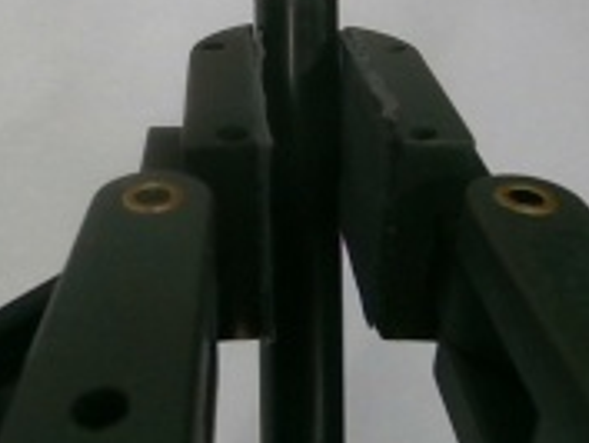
distance from the brush handle near 297,244 to pixel 231,91 (centimeters): 2.2
3D distance between pixel 251,408 and pixel 584,318 (centimeters): 13.5
depth reading for pixel 211,188 (centimeters): 8.3
3D distance between pixel 567,108 and pixel 381,281 (centimeters): 19.1
distance camera to the brush handle near 297,244 (centimeters): 9.8
pixel 251,408 vs pixel 231,91 depth delta (centimeters): 9.7
point-to-point distance pixel 211,188–pixel 351,71 (centimeters): 2.7
